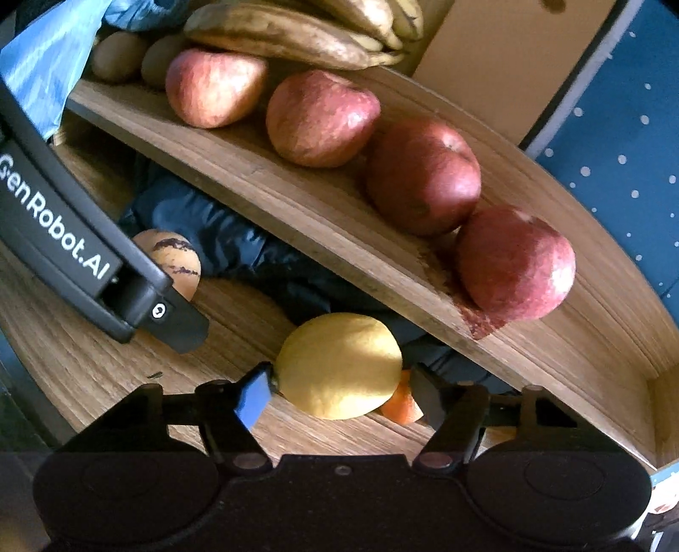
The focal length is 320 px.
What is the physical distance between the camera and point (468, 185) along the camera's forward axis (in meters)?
0.148

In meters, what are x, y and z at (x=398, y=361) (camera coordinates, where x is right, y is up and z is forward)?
(0.026, -0.033, 0.145)

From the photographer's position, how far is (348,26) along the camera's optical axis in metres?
0.133

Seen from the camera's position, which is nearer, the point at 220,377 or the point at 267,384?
the point at 267,384

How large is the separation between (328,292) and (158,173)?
0.134m

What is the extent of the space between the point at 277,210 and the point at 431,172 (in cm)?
7.9

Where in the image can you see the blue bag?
[51,55]

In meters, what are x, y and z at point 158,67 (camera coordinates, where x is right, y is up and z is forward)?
(-0.141, 0.171, 0.165)

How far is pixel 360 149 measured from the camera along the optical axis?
0.172m

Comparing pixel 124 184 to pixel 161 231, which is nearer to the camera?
pixel 161 231

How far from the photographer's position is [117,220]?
0.604 feet

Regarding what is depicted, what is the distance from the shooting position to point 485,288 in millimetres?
146

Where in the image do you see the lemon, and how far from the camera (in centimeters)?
(339, 364), 13.4 centimeters

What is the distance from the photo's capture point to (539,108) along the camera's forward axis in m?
0.156

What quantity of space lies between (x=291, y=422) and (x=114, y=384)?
9.8cm

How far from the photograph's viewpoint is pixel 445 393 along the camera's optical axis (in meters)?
0.095

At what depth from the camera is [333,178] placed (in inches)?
7.26

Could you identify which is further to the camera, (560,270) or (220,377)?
(220,377)

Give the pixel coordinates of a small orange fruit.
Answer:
[401,401]

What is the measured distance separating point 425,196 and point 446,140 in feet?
0.123
